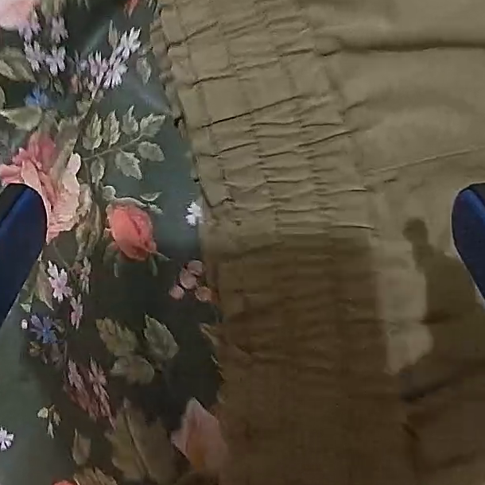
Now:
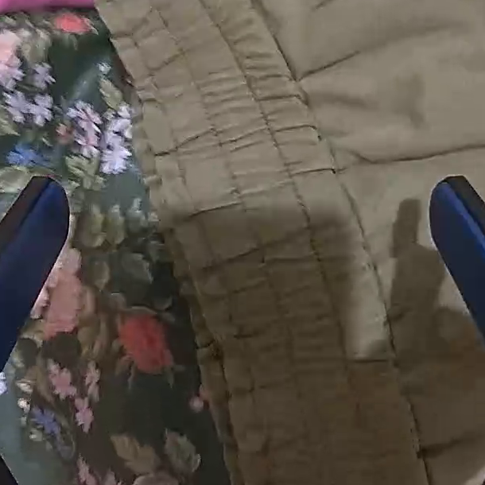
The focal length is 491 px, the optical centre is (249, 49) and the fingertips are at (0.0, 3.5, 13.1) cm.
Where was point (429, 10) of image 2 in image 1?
out of view
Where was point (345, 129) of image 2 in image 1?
[330, 21]
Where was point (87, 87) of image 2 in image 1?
[96, 43]
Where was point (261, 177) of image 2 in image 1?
[255, 56]
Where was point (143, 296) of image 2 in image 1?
[133, 191]
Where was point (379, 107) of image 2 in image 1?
[363, 7]
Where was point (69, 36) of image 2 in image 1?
out of view
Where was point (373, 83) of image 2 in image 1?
out of view
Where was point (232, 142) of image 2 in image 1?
[232, 31]
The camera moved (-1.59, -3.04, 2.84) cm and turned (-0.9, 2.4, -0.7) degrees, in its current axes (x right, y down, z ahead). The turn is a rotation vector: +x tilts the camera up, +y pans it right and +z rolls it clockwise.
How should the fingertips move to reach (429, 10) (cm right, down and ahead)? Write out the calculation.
Match in image 1: out of view, so can't triangulate
Depth by eye ≈ 15.3 cm
Right of the camera ≈ 5.9 cm
Down from the camera ≈ -1.3 cm
Offset = (right, down, depth) - fingertips = (5.9, -1.3, 15.3) - (0.0, 3.5, 13.1) = (5.9, -4.8, 2.2) cm
Between the fingers? no
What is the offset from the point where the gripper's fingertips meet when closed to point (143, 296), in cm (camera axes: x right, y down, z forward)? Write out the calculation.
Match in image 1: (133, 191)
Lens distortion: too large to triangulate
Depth by eye ≈ 13.8 cm
Right of the camera ≈ -3.3 cm
Down from the camera ≈ 7.8 cm
Offset = (right, down, depth) - fingertips = (-3.3, 7.8, 13.8) - (0.0, 3.5, 13.1) = (-3.3, 4.3, 0.7) cm
Between the fingers? no
